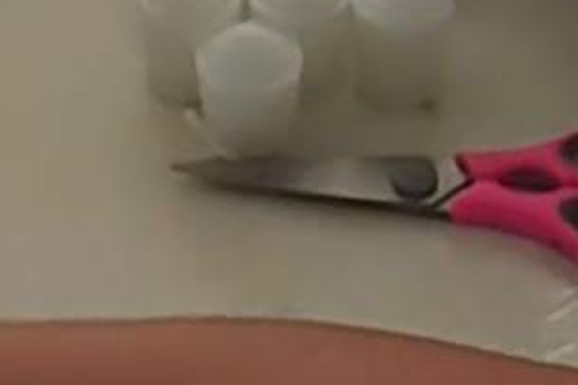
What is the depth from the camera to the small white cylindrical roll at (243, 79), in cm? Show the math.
Edges: (248, 21), (248, 155)
Real span across the view ≈ 4.9 cm
Span in the image = 155 - 21 = 134 px
Focal length ≈ 1440 px
Distance = focal length × real span / span in the image = 1440 × 4.9 / 134 = 52.7 cm
